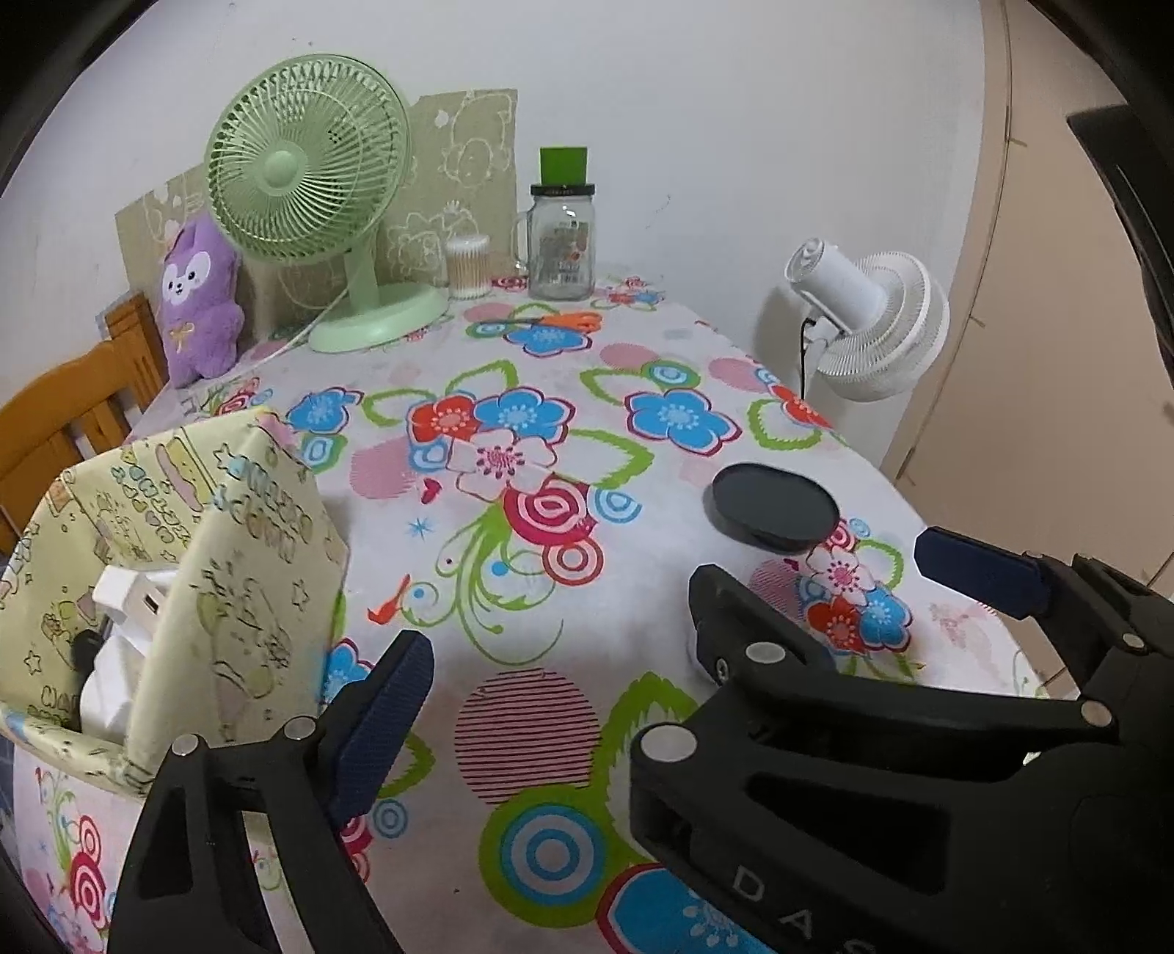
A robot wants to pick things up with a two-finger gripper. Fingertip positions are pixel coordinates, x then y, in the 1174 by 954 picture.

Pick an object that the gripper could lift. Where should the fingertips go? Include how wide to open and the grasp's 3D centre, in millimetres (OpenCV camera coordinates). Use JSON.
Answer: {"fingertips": [[698, 498], [839, 540]], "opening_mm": 87, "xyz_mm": [100, 3, 239]}

